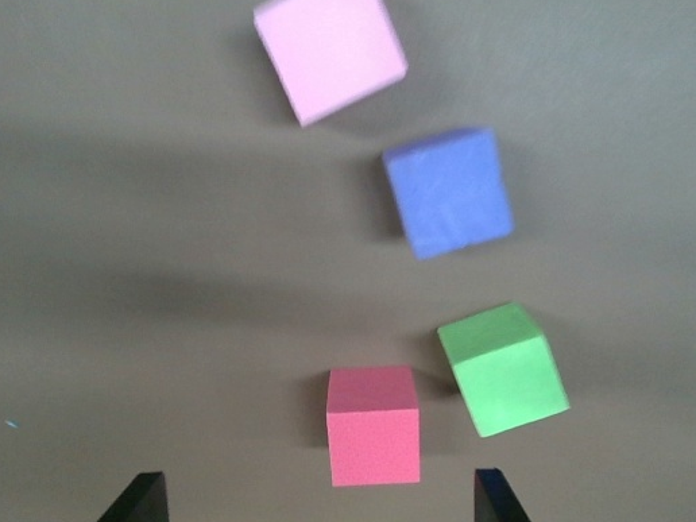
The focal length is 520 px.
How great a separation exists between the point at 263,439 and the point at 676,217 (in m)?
0.342

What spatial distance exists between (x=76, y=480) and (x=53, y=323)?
0.467ft

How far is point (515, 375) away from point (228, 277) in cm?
20.4

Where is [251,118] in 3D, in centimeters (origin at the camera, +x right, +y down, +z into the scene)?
(-6.1, -9.1, 33.9)

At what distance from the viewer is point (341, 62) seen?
273 mm

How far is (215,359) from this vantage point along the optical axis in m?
0.389

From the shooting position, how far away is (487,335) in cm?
34.1

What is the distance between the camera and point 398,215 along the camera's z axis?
1.163 feet

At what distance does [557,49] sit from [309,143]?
164 millimetres

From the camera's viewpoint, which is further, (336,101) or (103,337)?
(103,337)

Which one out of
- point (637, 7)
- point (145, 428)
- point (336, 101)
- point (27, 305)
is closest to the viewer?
point (336, 101)

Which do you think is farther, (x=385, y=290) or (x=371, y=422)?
(x=385, y=290)

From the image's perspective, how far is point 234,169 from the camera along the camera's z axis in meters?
0.348

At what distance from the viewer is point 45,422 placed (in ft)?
1.338

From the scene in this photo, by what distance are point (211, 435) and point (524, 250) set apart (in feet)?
0.908

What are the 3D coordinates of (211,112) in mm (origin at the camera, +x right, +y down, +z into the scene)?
(-87, -94, 338)

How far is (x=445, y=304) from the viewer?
37.3 centimetres

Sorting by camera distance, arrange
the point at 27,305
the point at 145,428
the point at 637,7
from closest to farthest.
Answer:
the point at 637,7 → the point at 27,305 → the point at 145,428

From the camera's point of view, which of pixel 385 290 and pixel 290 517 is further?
pixel 290 517

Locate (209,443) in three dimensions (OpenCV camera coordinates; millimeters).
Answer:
(-110, 146, 411)

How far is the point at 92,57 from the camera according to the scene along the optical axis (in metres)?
0.330

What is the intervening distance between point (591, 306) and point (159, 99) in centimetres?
32.5

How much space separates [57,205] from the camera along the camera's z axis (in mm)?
357
